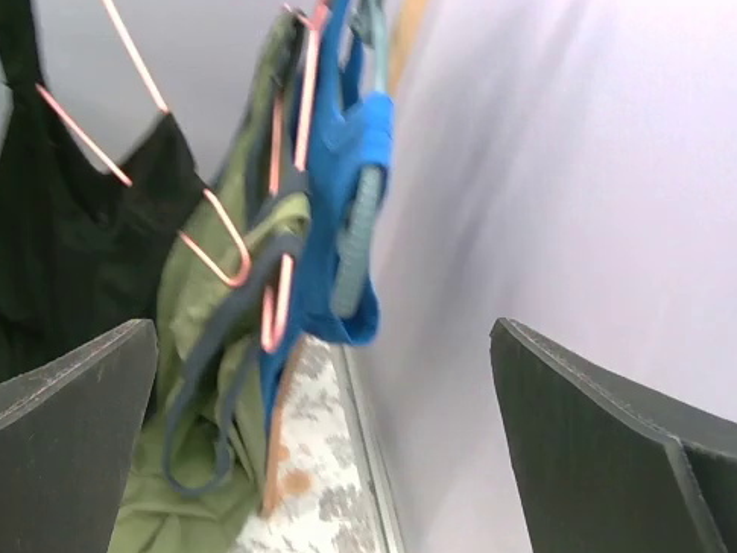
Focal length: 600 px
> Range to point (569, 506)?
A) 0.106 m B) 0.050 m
A) 0.106 m
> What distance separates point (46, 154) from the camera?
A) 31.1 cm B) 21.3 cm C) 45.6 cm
C) 45.6 cm
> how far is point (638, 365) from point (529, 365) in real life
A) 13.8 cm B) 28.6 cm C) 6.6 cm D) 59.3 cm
B) 28.6 cm
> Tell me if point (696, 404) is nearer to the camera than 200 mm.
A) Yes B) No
B) No
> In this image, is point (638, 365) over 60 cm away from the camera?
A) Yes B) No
B) No
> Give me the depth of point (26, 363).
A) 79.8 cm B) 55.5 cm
B) 55.5 cm
